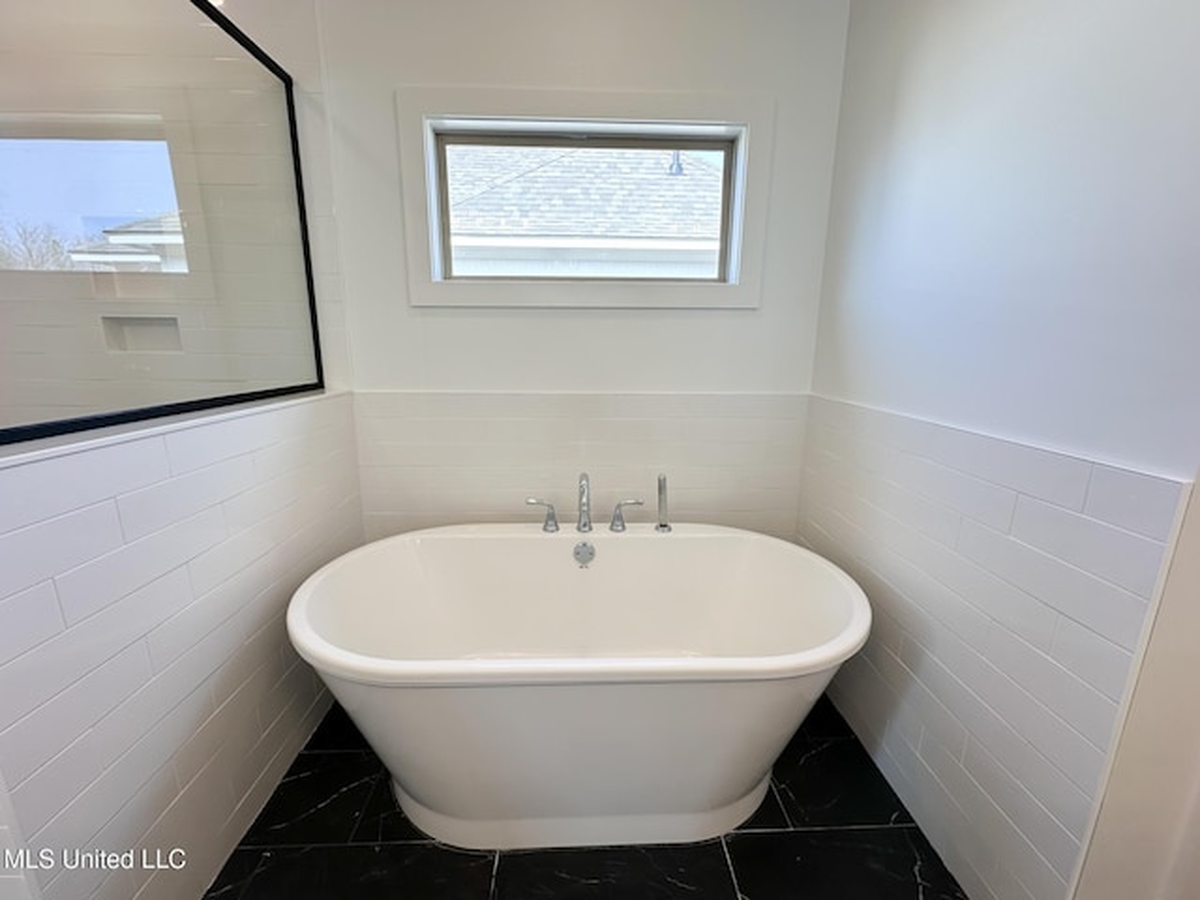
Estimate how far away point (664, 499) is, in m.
1.74
